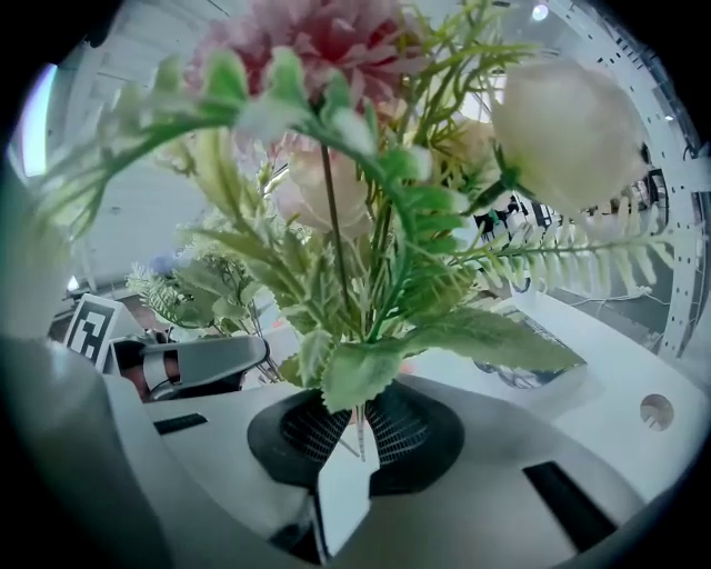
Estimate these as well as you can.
The scene depth at the surface at 491,392 is 17.3cm.
